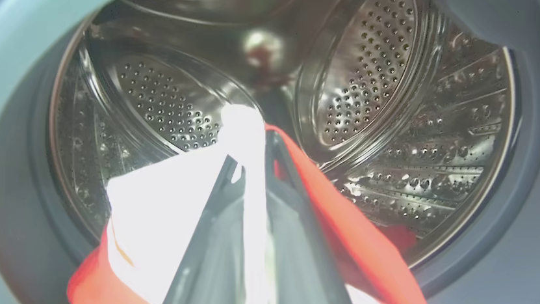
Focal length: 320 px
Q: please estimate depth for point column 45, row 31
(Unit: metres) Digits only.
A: 0.09
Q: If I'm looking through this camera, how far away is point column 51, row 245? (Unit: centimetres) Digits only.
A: 19
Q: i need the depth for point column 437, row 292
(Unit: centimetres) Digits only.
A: 27
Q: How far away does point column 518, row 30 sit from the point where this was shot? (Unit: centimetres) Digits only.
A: 14
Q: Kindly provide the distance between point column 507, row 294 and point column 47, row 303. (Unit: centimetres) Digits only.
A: 28
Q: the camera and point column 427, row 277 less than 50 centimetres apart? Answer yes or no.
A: Yes
